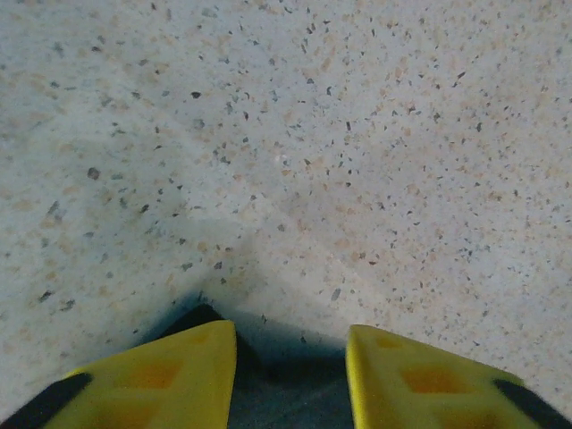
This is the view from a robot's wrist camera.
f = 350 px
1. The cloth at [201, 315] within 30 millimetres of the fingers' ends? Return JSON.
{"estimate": false}
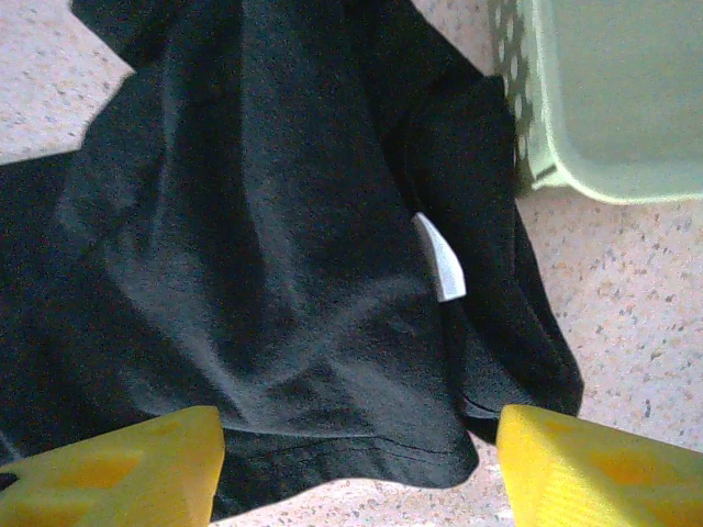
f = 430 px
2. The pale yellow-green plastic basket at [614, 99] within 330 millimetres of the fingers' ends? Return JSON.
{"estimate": true}
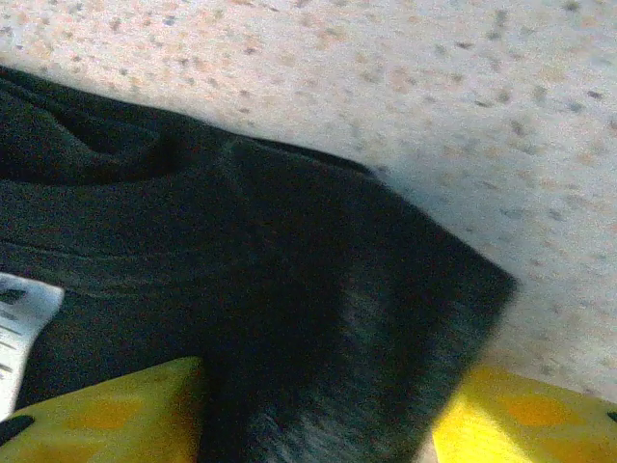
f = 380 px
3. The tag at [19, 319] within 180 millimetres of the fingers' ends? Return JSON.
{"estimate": true}
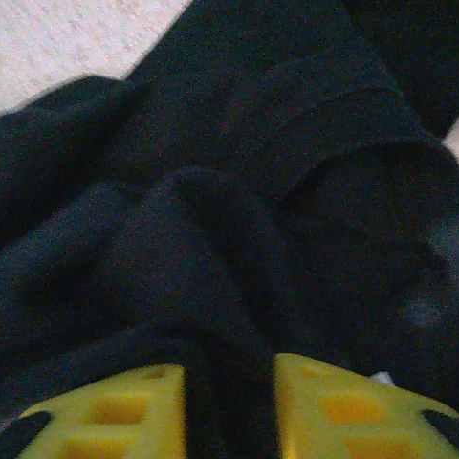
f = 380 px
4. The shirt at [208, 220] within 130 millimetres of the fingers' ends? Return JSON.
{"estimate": true}
